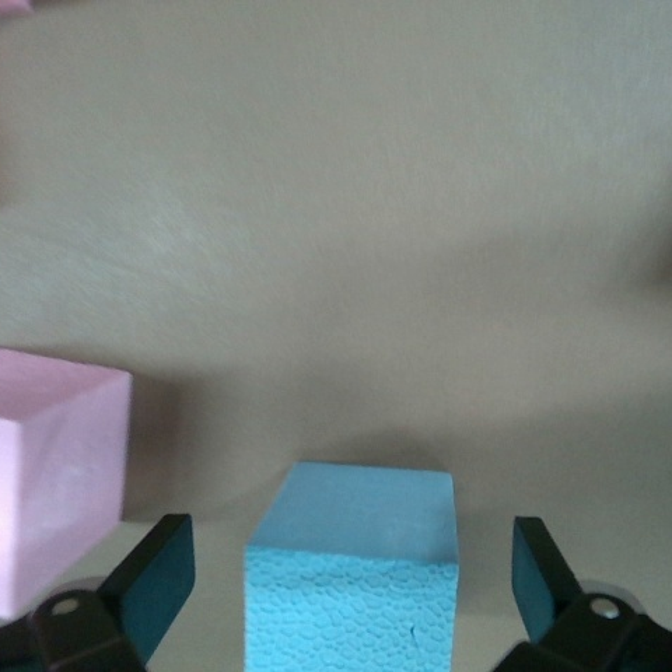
The horizontal offset in the image from the tool tip to the pink block at pixel 28,426 is 91 millimetres left.
On the wrist cam picture, the pink block at pixel 28,426 is away from where the fingers aim, vertically, by 39 millimetres up.
From the lens, the blue block at pixel 352,549 is about 150 millimetres away.
